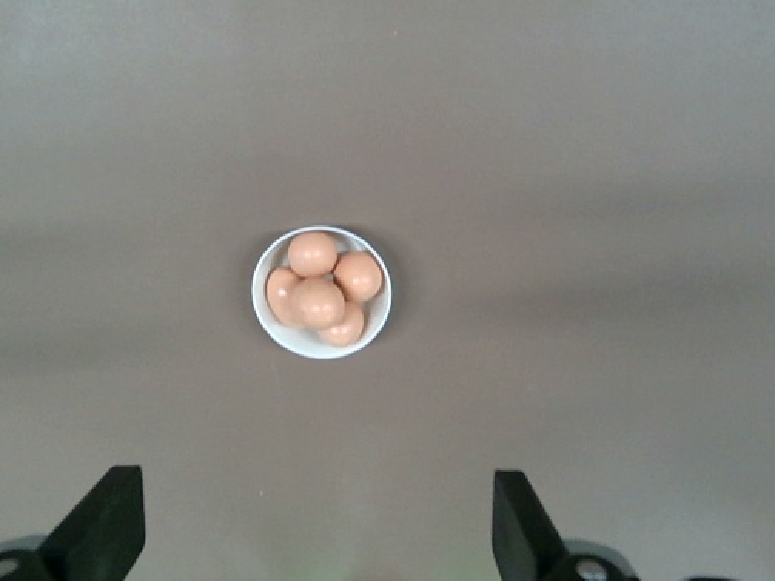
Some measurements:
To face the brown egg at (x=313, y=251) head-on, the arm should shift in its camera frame up.
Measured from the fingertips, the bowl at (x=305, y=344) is 0.374 metres away.
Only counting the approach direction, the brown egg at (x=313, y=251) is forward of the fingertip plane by 0.338 metres.
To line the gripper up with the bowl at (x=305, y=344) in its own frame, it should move 0.037 metres to the left and 0.053 metres down.
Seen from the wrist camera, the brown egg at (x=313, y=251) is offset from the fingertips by 0.027 metres to the left.
